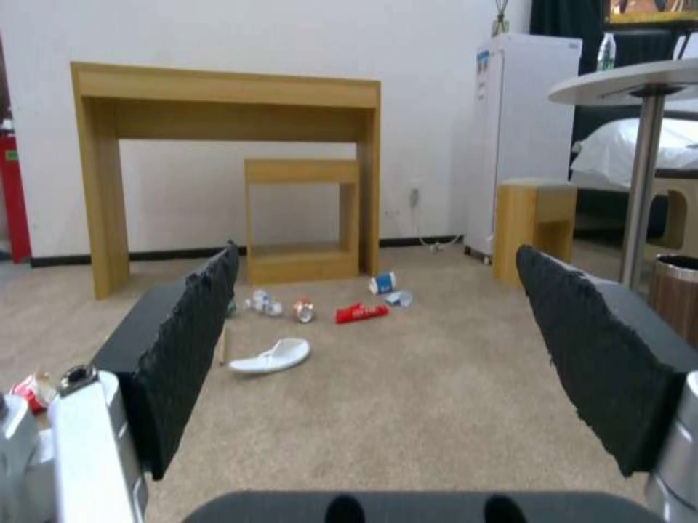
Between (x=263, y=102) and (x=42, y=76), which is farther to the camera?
(x=42, y=76)

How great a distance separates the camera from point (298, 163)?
1.728m

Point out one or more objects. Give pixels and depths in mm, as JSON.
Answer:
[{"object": "brown bin", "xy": [673, 290], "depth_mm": 1010}]

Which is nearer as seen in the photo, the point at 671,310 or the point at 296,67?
the point at 671,310

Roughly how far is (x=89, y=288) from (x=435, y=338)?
1.659 metres

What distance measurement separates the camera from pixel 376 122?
5.753 ft

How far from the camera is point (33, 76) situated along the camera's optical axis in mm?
1883

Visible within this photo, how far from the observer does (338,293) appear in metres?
1.666

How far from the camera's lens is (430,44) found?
2423mm

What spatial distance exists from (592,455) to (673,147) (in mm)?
2266

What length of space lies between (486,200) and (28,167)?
2.645 m

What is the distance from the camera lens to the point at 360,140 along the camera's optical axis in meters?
1.973

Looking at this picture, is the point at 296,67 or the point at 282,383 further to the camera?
the point at 296,67

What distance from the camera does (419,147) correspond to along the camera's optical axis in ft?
8.231

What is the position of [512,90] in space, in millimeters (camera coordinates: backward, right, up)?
(-1985, 947, 747)

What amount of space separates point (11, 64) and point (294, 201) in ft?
5.255

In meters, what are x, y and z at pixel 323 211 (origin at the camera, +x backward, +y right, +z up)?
(-2.369, -0.176, 0.264)

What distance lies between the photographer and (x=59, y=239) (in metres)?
1.999
